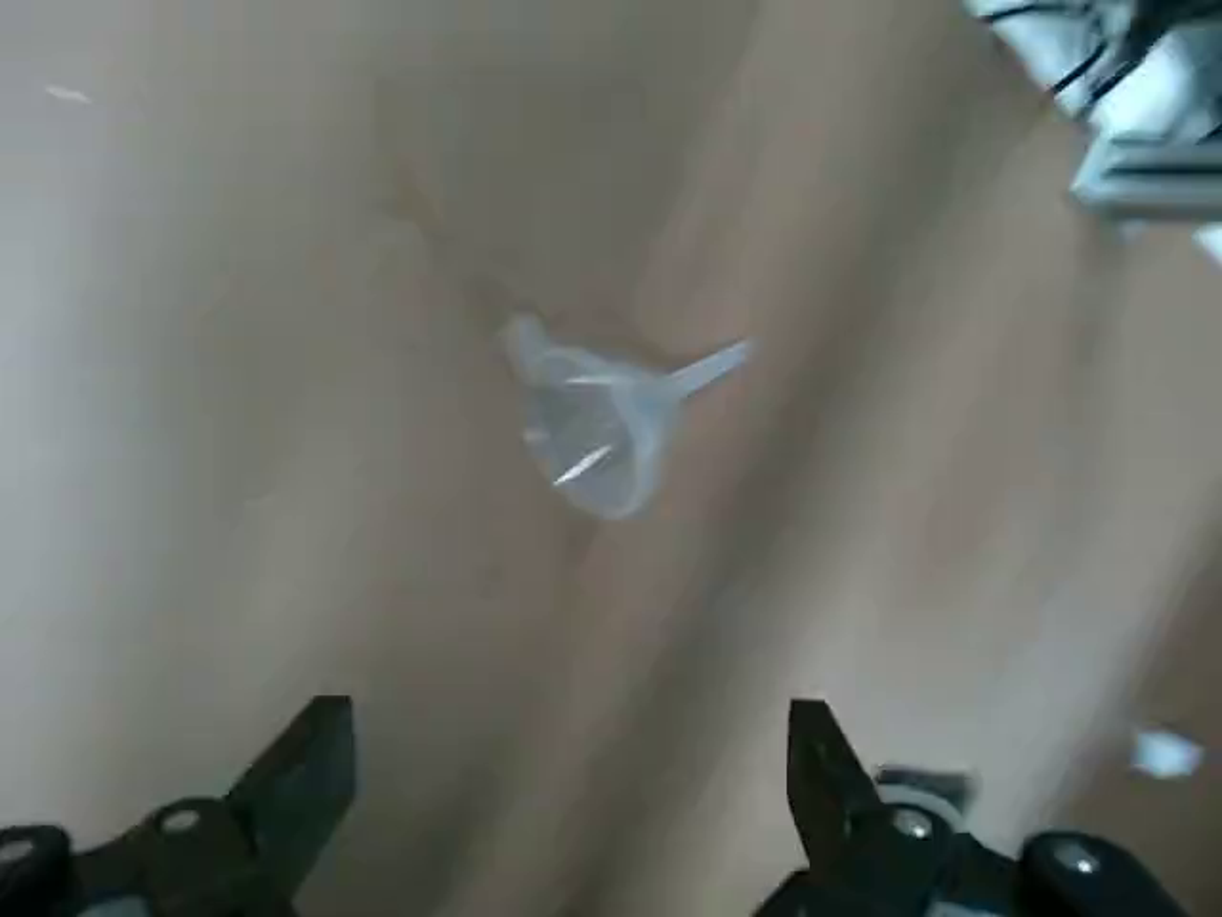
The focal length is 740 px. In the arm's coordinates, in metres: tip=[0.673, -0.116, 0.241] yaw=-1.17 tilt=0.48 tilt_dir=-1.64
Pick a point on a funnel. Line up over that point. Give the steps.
Funnel: pixel (600, 415)
Spot straight below the gripper: (400, 427)
Error right in the image ≈ 0.106 m
Error up in the image ≈ -0.007 m
Image right, in the arm's axes = (cos(yaw), sin(yaw)) = (cos(-1.17), sin(-1.17)) = (0.390, -0.921)
Image up, in the arm's axes = (-sin(yaw), cos(yaw)) = (0.921, 0.390)
Move = error right * image right + error up * image up = 0.106 * (0.390, -0.921) + (-0.007) * (0.921, 0.390) = (0.035, -0.100) m
Target = tip + move = (0.673, -0.116) + (0.035, -0.100) = (0.708, -0.216) m
Length of the move = sqrt(0.035^2 + (-0.100)^2) = 0.106 m
Lined up before the move (within 0.02 m)? 0.106 >= 0.02, so no
